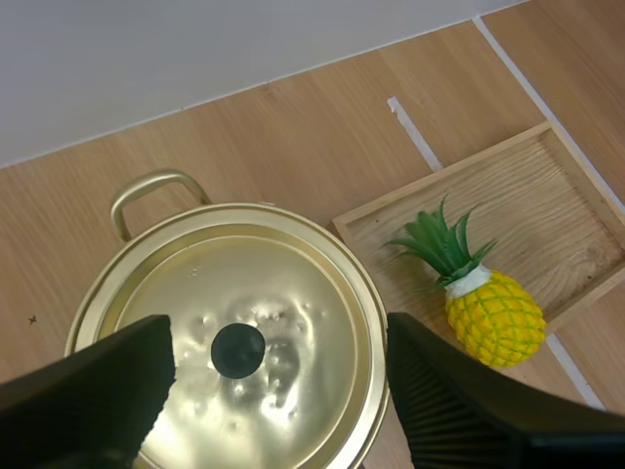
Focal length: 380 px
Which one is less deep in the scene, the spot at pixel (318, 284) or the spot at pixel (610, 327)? Going with the spot at pixel (318, 284).
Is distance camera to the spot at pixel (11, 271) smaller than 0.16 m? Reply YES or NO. NO
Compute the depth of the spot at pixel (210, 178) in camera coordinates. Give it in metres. The camera is 0.312 m from the spot at pixel (210, 178).
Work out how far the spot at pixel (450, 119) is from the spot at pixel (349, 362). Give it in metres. Roughly 0.278 m.
